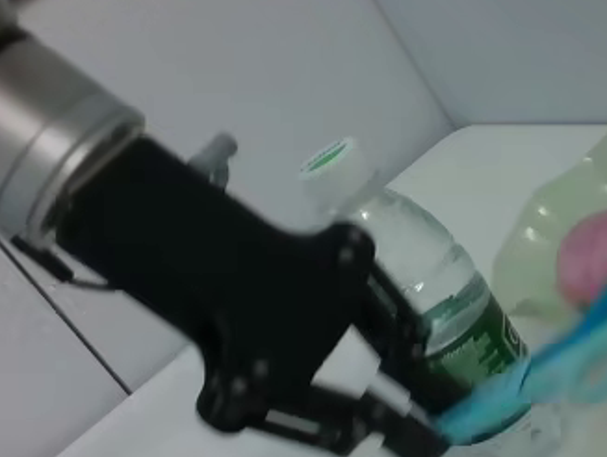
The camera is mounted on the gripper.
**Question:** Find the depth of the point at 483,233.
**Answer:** 80.0 cm

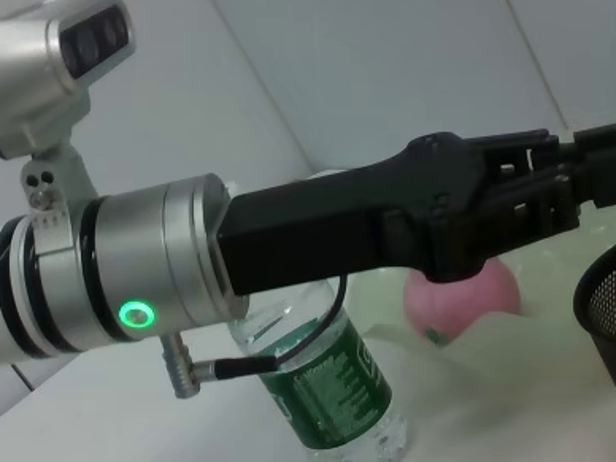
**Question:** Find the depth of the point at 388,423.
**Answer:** 53.3 cm

